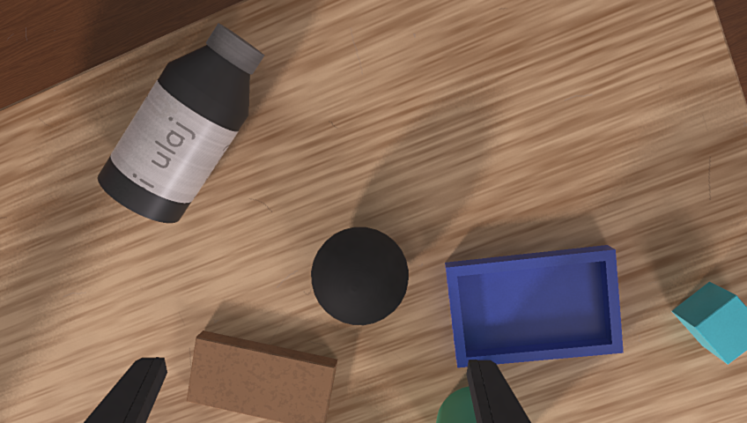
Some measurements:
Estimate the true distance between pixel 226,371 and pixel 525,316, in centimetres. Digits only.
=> 19
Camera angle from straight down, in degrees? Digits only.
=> 9
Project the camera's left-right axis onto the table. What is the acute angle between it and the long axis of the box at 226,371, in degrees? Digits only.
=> 11
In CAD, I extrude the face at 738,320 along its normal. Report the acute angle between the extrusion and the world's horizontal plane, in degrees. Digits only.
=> 90
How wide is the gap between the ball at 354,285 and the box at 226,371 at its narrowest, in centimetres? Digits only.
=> 4
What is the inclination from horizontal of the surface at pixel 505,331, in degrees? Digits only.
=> 0
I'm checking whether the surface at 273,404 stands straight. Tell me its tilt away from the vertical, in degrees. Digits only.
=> 90
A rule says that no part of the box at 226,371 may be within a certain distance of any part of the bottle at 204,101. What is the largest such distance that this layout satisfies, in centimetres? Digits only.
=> 8
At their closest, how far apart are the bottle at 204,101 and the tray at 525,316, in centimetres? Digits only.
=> 15
